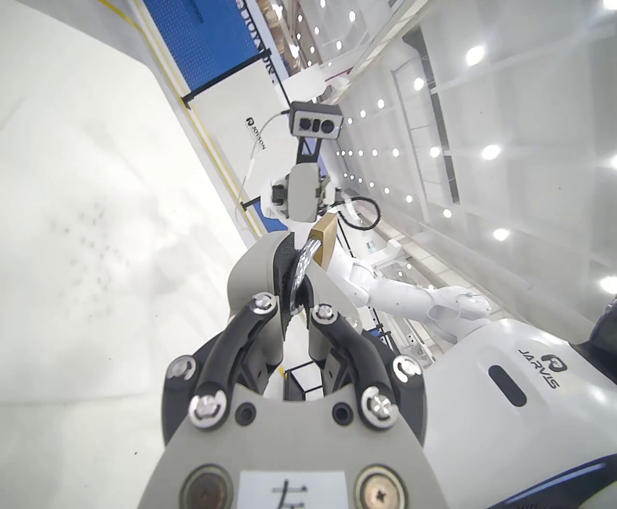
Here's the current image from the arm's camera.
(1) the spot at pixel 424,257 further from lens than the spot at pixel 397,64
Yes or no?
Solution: Yes
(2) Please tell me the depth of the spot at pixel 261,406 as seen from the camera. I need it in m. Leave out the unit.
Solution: 0.06
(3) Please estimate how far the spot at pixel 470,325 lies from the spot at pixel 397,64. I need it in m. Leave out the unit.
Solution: 5.66
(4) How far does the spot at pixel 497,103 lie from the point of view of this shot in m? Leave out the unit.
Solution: 3.05
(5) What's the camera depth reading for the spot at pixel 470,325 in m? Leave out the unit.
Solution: 0.49
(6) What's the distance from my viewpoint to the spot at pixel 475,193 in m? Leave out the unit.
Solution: 4.14
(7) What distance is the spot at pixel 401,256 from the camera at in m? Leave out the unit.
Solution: 6.37
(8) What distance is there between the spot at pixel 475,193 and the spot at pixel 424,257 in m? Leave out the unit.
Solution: 2.18
